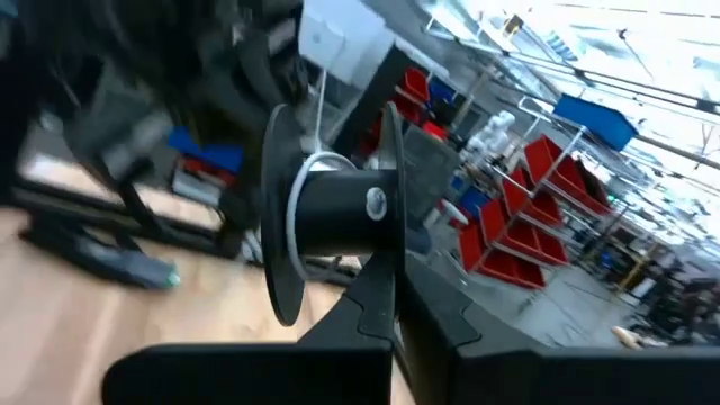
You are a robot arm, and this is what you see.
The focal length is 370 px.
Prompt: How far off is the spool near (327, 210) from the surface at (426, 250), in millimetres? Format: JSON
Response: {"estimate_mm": 2304}

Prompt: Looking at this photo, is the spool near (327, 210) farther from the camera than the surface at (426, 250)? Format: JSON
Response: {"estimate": false}

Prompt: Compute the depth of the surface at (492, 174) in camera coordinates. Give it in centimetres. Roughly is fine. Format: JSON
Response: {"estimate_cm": 349}

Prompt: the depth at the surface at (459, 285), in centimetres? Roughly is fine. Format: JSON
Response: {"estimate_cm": 329}

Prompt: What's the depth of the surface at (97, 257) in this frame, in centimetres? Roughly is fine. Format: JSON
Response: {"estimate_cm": 55}

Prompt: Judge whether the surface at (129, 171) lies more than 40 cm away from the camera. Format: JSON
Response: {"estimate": false}

